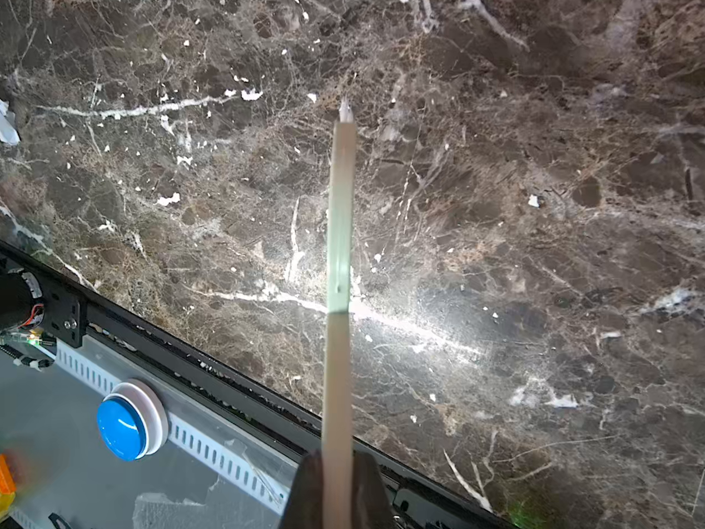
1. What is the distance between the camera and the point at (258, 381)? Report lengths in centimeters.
37.3 cm or so.
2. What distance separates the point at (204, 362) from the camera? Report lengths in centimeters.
Approximately 39.9 cm.
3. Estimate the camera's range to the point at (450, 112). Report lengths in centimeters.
Somewhere near 26.1 cm.
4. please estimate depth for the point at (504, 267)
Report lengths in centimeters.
Its depth is about 27.0 cm.
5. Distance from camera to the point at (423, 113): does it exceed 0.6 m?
No
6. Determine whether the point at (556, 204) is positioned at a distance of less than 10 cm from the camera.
No
